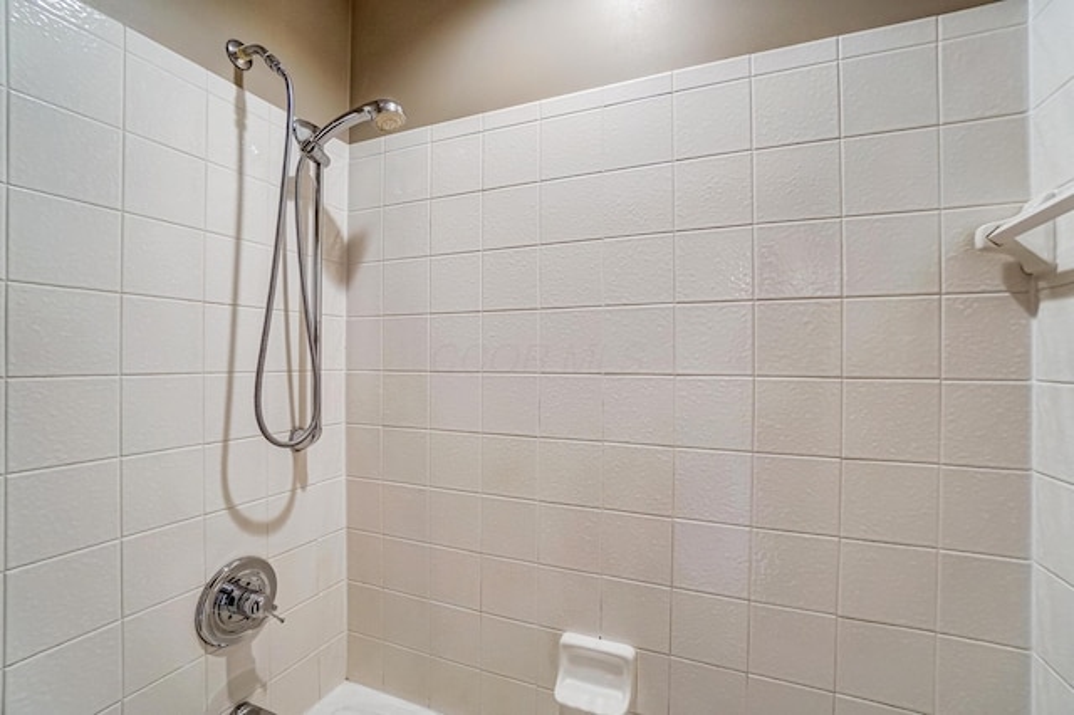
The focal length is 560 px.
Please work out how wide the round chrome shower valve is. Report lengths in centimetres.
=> The round chrome shower valve: about 18.2 cm.
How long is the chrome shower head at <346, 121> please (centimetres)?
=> Roughly 20.4 cm at its longest.
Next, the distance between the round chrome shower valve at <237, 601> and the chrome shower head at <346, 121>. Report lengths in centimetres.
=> Around 90.7 cm.
